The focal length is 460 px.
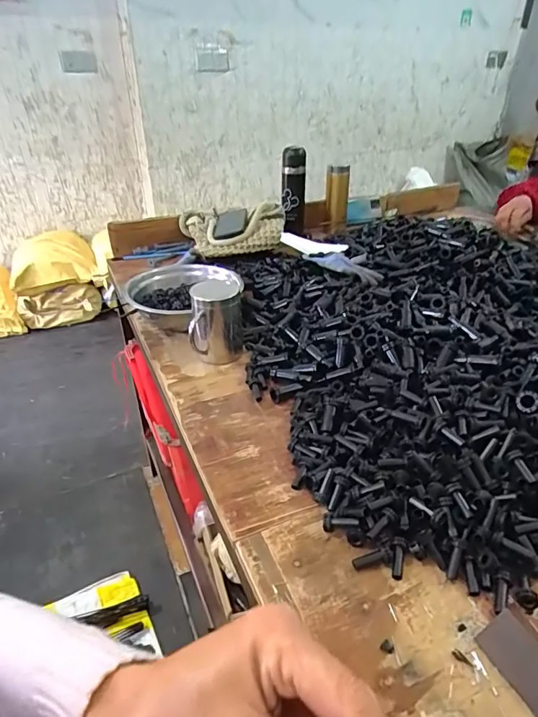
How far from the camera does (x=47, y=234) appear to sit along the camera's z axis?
2.359 m

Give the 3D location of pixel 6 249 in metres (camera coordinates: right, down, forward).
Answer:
(-1.358, -0.566, 2.359)

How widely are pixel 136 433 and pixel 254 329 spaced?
96.0 centimetres

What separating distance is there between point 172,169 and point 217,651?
8.369 ft

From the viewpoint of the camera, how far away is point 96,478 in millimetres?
1451

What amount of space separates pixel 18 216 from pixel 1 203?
9.9 centimetres

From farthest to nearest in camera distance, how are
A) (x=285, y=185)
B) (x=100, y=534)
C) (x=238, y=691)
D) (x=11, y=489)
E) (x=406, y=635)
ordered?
(x=11, y=489) → (x=100, y=534) → (x=285, y=185) → (x=406, y=635) → (x=238, y=691)

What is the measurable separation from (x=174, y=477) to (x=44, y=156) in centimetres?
199.2

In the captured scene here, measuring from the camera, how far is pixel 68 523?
1.333 meters

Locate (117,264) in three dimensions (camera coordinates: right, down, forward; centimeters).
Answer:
(-37.5, -23.4, 113.0)

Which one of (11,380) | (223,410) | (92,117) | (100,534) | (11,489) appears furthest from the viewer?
(92,117)

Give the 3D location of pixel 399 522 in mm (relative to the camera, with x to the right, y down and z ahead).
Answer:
(133, 168, 466)

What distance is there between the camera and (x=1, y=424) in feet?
5.606

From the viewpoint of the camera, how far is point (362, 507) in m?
0.474

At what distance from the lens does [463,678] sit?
1.199 ft

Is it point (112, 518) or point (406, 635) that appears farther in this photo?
point (112, 518)

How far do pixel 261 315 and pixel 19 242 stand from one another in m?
2.038

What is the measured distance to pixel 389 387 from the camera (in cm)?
60.9

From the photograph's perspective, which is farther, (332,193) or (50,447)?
(50,447)

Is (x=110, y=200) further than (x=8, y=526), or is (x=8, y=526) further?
(x=110, y=200)

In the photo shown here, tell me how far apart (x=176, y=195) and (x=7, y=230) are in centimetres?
90.8

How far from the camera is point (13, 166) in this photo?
232.9 cm

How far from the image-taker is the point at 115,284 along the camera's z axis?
104.1 cm
